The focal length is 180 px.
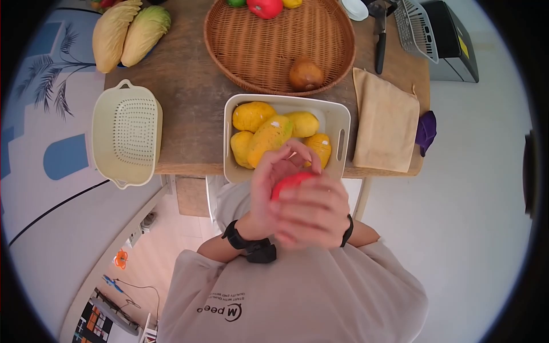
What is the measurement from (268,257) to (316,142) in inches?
9.73

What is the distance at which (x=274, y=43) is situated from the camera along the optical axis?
1.068ft

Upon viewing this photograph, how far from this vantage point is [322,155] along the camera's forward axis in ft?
1.225

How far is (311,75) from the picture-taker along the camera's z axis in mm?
299

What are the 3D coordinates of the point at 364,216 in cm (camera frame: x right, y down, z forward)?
(86.1, 38.7, 138.3)

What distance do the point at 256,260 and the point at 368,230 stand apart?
28.3cm

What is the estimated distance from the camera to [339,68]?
1.179ft

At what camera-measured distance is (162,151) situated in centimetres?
37.6

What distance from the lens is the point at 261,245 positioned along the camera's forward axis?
0.898ft

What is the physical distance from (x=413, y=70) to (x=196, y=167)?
0.728 meters

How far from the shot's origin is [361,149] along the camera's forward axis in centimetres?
42.5

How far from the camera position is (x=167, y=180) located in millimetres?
1197

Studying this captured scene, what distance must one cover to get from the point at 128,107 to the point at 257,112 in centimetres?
35.4

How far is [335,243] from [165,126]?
0.418m

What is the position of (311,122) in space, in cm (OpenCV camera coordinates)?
(8.5, -10.3, 33.4)

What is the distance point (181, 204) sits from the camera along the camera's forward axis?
3.729 ft

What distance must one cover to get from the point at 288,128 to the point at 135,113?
0.392 m

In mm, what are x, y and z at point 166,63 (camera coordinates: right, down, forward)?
(-248, -269, 311)
